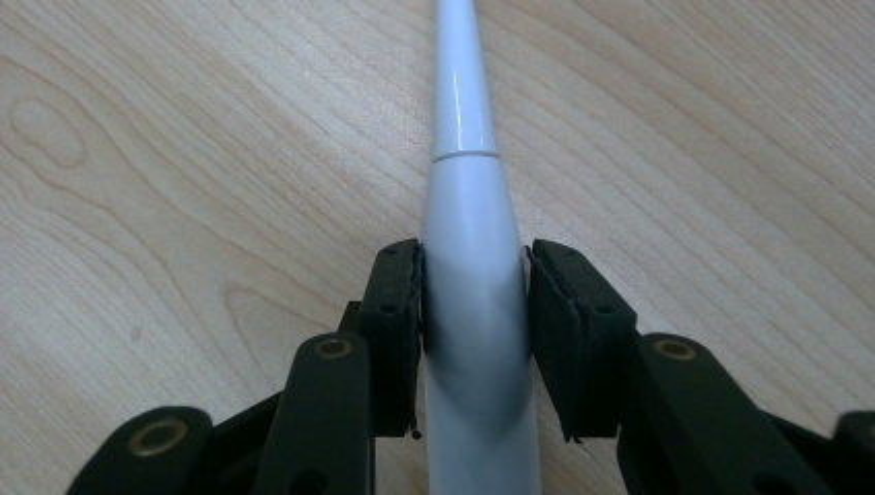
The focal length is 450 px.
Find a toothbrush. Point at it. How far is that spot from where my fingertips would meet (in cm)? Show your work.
Where the fingertips would meet: pixel (471, 281), depth ≈ 11.2 cm
Toothbrush: pixel (471, 256), depth ≈ 8.8 cm
Ahead = object depth - fingertip depth = 8.8 - 11.2 = -2.4 cm
Right of the fingertips ≈ -0.2 cm
Down from the fingertips ≈ -0.7 cm
Straight-line distance = √(ahead² + right² + down²) = √((-2.4)² + (-0.2)² + (-0.7)²) = 2.5 cm
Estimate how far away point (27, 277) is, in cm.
11.8
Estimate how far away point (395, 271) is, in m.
0.08
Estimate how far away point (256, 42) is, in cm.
11.9
